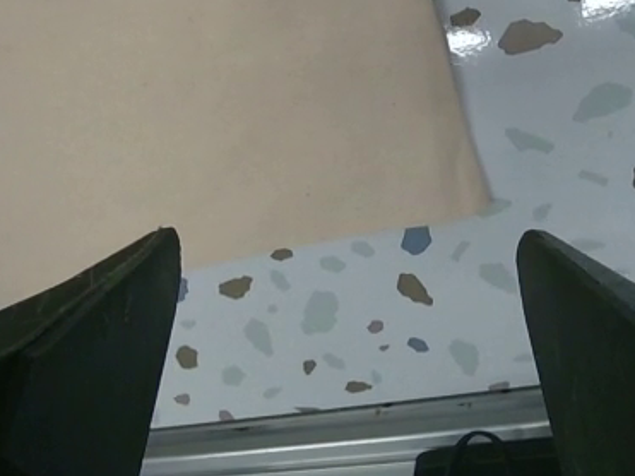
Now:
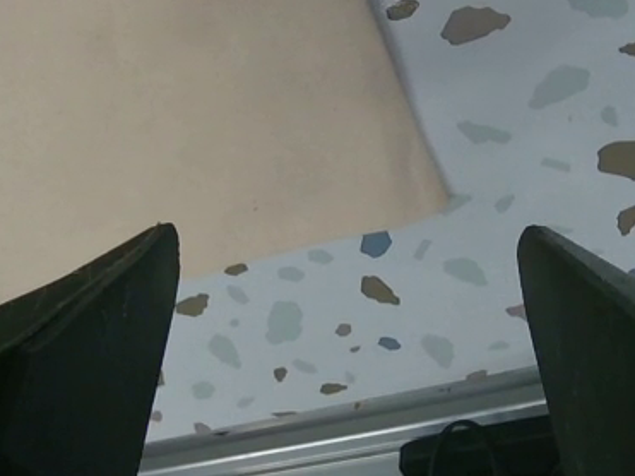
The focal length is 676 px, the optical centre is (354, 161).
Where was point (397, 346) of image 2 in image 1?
[425, 349]
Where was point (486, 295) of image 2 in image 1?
[516, 304]
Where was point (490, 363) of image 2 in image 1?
[513, 375]
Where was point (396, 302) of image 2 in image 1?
[429, 302]
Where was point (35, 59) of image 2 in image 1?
[131, 35]
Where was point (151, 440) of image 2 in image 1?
[174, 426]
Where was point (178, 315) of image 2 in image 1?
[221, 296]
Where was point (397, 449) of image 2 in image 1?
[414, 458]
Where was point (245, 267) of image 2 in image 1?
[290, 253]
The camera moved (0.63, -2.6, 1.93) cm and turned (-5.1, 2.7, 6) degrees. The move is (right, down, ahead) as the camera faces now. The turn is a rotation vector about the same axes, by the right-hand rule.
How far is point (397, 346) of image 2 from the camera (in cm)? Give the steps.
Same point in image 1: (425, 349)
Lens distortion: small
With the camera's turn undone = (425, 349) rotated by (5.1, -2.7, -6) degrees = (408, 278)
Shift in y = 278 - 346 = -68 px
Pixels from centre = 278 - 161 = 117 px
Depth = (focal length * move down - pixels from centre * move ahead) / shift = (676 * (-2.6) - 117 * 1.93) / (-68) = (-1757.6 - 225.81) / (-68) = -1983.41 / (-68) = 29.2 cm
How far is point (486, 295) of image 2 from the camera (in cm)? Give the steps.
Same point in image 1: (516, 304)
Lens distortion: small
With the camera's turn undone = (516, 304) rotated by (5.1, -2.7, -6) degrees = (491, 226)
Shift in y = 226 - 295 = -69 px
Pixels from centre = 226 - 161 = 65 px
Depth = (focal length * move down - pixels from centre * move ahead) / shift = (676 * (-2.6) - 65 * 1.93) / (-69) = (-1757.6 - 125.45) / (-69) = -1883.05 / (-69) = 27.3 cm
